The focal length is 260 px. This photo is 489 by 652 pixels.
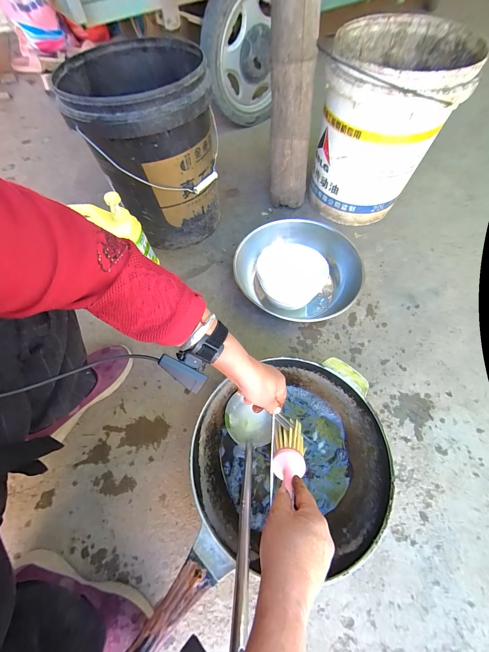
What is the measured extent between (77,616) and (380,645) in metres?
0.44

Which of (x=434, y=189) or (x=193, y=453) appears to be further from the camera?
(x=434, y=189)

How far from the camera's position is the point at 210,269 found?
738mm

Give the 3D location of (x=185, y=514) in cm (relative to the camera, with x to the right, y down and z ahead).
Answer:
(-10.9, 34.3, 47.7)

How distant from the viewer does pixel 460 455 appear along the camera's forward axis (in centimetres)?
50.8

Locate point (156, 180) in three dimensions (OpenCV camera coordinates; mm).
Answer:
(-199, -330, 574)

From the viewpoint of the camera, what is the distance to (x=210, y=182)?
653 millimetres

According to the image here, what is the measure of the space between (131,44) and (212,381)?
80.0 centimetres

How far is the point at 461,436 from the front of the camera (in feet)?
1.71

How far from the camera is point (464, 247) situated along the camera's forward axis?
0.74 metres

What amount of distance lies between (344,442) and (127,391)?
0.47 metres

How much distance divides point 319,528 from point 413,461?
33.4 cm

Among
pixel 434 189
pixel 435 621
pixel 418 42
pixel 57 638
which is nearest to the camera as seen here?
pixel 57 638

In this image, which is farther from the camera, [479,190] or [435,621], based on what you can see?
[479,190]

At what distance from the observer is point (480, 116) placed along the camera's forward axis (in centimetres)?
105.8

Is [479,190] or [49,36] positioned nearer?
[479,190]

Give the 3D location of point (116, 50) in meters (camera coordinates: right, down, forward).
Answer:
(-0.298, -0.639, 0.583)

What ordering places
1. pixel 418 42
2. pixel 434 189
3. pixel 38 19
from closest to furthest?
pixel 418 42 < pixel 434 189 < pixel 38 19

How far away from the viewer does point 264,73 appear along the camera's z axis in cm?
94.8

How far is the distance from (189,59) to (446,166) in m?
0.89

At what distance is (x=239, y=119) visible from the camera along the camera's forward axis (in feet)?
3.39

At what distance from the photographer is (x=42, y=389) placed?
39.4 cm

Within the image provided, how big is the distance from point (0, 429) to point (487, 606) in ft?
2.47
